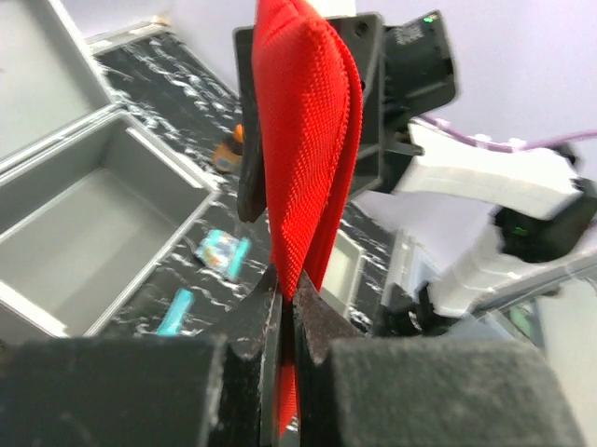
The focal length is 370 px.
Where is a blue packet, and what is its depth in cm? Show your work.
Position in the image: (222, 251)
Endpoints: (201, 243), (243, 261)
Size in pixels = √((243 − 201)² + (261 − 243)²) = 46 px
Physical size ≈ 7.3 cm
Depth = focal length × physical size ÷ size in pixels = 370 × 7.3 ÷ 46 = 58.7 cm
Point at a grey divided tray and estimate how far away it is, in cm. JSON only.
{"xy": [96, 207], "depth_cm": 49.7}
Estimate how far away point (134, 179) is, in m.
0.520
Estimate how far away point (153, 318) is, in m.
0.473
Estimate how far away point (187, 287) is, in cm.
52.1
